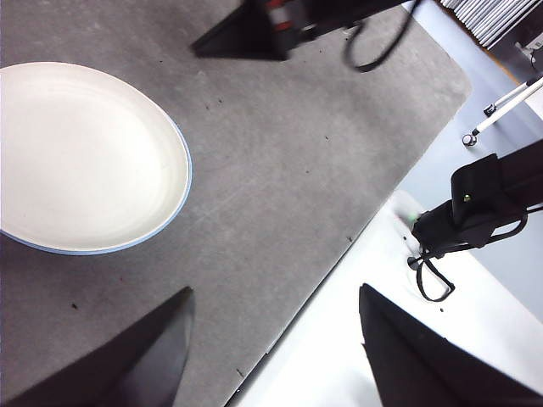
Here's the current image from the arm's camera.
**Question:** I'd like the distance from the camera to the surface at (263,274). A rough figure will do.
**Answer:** Looks like 42 centimetres.

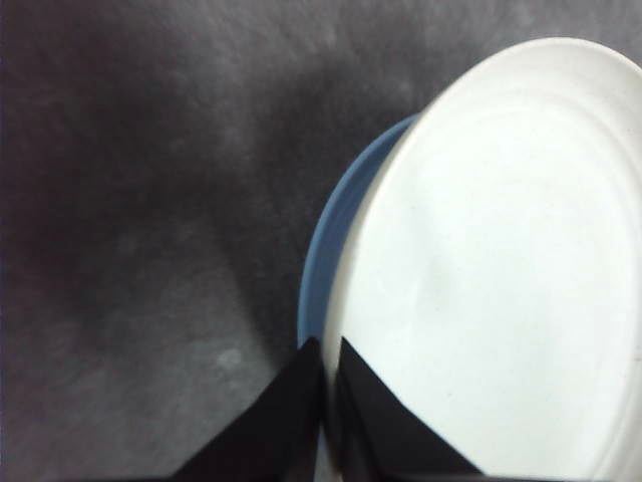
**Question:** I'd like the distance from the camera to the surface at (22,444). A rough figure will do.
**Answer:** Looks like 15 centimetres.

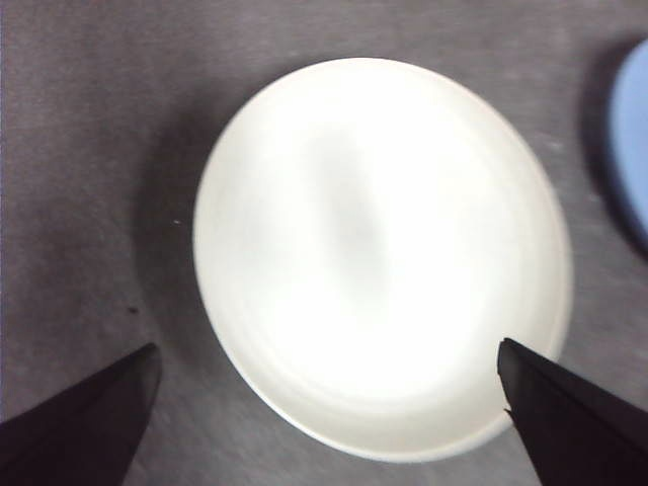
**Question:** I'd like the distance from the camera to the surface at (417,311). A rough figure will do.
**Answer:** Looks like 25 centimetres.

